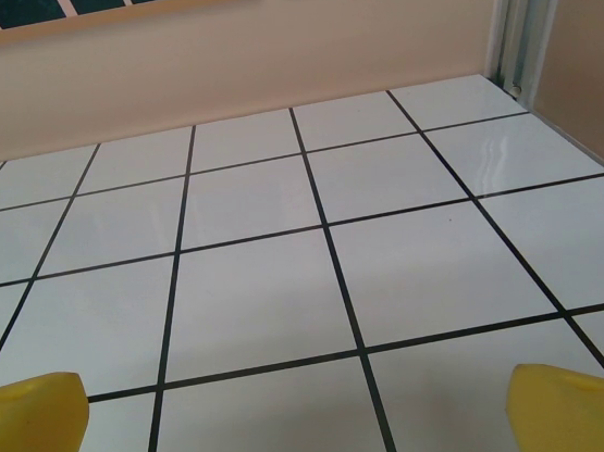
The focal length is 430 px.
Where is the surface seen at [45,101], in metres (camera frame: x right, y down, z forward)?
(-0.272, -0.132, 0.443)

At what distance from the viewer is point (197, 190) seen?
0.340 meters

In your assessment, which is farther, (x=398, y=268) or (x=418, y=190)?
(x=418, y=190)

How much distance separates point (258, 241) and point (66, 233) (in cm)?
15.3

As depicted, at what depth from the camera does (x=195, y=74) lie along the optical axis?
44.9cm

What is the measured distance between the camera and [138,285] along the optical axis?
0.262 m

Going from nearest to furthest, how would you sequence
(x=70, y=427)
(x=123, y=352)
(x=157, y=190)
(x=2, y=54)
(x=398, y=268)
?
(x=70, y=427) < (x=123, y=352) < (x=398, y=268) < (x=157, y=190) < (x=2, y=54)

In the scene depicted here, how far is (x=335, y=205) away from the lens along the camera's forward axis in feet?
0.993

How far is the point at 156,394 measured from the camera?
7.93 inches

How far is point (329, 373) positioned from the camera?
0.201 m

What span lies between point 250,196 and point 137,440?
0.609ft

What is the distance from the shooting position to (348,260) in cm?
25.8

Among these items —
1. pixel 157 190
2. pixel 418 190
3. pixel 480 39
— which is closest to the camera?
pixel 418 190

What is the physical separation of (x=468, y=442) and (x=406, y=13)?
411mm

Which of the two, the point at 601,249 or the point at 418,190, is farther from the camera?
the point at 418,190

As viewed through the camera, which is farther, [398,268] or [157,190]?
[157,190]

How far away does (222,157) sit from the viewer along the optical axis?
1.242 feet

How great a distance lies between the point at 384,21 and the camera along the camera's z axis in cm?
44.6

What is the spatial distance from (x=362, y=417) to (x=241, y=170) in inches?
9.01

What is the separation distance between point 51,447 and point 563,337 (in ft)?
0.687

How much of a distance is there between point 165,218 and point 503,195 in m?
0.236

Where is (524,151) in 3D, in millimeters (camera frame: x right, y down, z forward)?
(166, -56, 327)

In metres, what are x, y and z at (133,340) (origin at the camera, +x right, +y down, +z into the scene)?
(-0.092, 0.063, 0.229)
